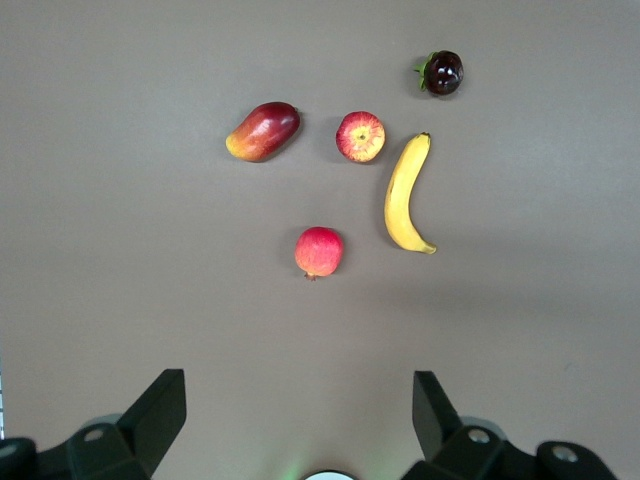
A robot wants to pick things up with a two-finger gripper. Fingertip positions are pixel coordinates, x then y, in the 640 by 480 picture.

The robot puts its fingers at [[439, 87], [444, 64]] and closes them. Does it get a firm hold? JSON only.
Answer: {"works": false, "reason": "too_narrow"}

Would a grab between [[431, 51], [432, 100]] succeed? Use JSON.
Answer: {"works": true}

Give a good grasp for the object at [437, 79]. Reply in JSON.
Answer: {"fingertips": [[420, 56], [459, 95]]}

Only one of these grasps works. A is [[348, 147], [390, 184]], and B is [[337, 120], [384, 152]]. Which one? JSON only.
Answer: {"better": "B", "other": "finger_hits_object"}

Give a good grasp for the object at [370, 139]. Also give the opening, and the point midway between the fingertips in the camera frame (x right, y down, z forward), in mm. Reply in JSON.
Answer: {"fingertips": [[332, 128], [387, 147]], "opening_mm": 90, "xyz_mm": [56, -162, 592]}

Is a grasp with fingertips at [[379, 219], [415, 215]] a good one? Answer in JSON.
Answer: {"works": true}

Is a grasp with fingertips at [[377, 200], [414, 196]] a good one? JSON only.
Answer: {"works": true}

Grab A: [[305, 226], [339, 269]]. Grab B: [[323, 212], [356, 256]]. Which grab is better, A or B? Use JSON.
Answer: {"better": "A", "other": "slips"}

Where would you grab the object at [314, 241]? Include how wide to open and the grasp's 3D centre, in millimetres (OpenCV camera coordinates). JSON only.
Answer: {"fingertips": [[292, 240], [345, 259]], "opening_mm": 90, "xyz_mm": [-6, 10, 624]}

